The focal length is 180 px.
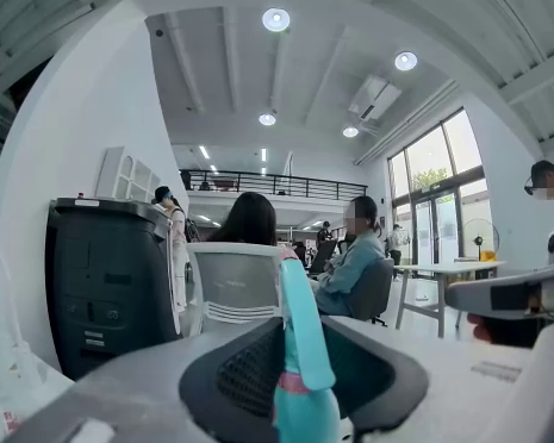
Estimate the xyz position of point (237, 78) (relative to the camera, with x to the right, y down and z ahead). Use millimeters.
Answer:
(-1229, -4226, 4498)

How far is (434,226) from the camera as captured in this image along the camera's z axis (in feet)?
11.90

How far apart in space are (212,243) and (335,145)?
658.8cm

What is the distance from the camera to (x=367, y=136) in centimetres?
558.2

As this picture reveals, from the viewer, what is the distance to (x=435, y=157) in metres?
3.58

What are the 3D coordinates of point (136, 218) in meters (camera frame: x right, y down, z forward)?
(-0.600, -0.016, 0.673)

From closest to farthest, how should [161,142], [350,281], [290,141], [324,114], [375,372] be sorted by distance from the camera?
[375,372] → [350,281] → [161,142] → [324,114] → [290,141]

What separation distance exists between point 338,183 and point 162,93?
6705 mm

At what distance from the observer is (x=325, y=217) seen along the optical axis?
6.22m

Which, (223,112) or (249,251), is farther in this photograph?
(223,112)

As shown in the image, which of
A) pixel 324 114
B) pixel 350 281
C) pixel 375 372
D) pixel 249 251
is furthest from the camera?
pixel 324 114

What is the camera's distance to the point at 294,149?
610.8 cm

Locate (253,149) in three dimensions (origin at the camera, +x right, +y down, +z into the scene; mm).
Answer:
(-909, -2684, 6460)

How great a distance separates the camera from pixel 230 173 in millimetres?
6170

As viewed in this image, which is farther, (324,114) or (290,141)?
(290,141)

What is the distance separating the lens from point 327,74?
3.81 meters

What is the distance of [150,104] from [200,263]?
304.5 cm

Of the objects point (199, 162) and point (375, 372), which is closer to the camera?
point (375, 372)

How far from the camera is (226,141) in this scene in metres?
6.01

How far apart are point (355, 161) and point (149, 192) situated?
20.523 ft

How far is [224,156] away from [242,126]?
135.0cm

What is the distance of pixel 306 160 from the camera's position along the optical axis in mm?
6268

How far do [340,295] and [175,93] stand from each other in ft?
23.01
